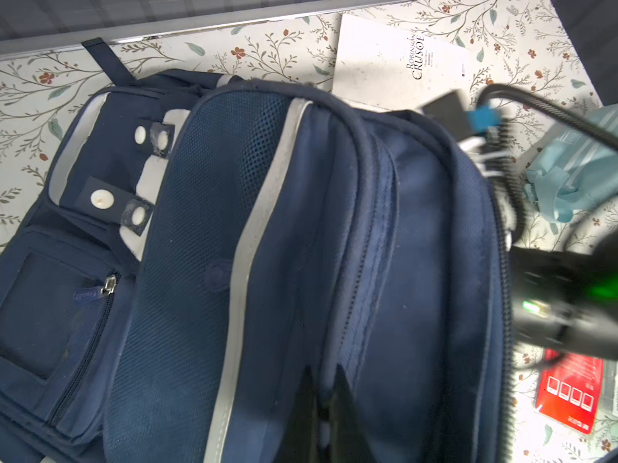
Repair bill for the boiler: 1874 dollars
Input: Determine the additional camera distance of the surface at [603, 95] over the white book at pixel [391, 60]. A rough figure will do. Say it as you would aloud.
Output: eight centimetres
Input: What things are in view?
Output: There is a navy blue backpack, a white book or booklet, a red card-like item, a light teal translucent item, some dark cables and parts of a gripper.
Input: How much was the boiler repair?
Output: The boiler repair was 1874 dollars.
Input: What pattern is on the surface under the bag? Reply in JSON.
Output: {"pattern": "floral, with leafy vines and small reddish flowers"}
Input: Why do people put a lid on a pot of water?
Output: A lid traps heat and steam, so the water boils faster.
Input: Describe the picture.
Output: A navy blue backpack with pale grey trim lies on a floral-patterned surface, seen from above, with a white book and a few other items around it and dark gripper parts in front.
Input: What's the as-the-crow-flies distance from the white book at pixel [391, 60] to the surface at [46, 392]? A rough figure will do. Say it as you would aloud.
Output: fifty-four centimetres
